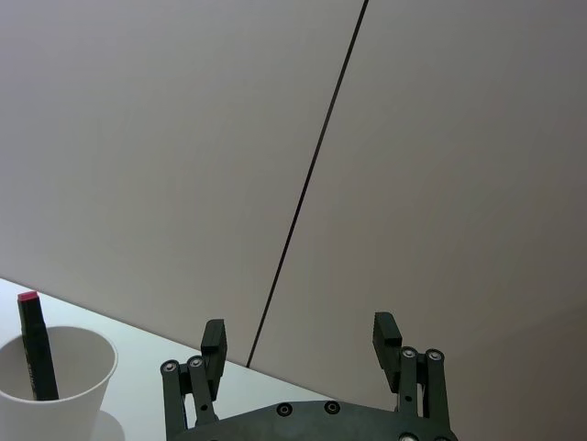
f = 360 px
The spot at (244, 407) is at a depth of 18 inches.
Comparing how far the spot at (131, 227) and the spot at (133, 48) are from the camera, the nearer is the spot at (133, 48).
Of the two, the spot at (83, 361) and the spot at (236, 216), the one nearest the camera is the spot at (83, 361).
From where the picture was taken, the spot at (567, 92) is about 14 inches away.
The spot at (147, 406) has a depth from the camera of 16 inches.
